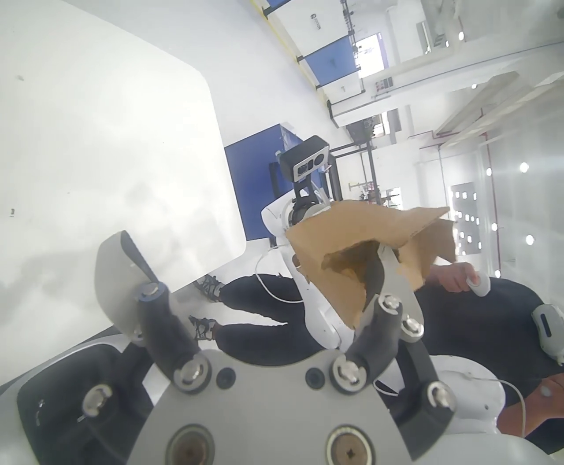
(1) Which is nearer to us in this shot, the spot at (184,291) or the spot at (475,185)?
Solution: the spot at (184,291)
(2) What's the range from the camera to the spot at (254,67)?
Solution: 2.57m
(3) What's the depth of the spot at (453,137) in this frame?
Solution: 5.79m
(4) I'd like to know the distance between the spot at (475,185) and the spot at (435,407).
Solution: 8.07m
(5) Between the spot at (254,67) and the spot at (184,291), what's the distance?
Solution: 2.77m
(6) which of the spot at (303,206) and the spot at (404,169) does the camera see from farther away
Solution: the spot at (404,169)
(7) What distance is the spot at (435,407) from the camera at?
Solution: 0.06m
